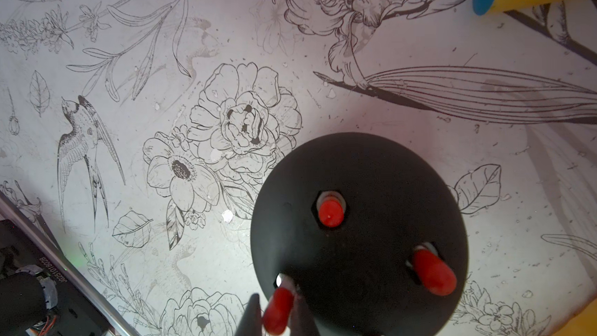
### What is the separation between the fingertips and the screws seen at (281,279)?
about 1.1 centimetres

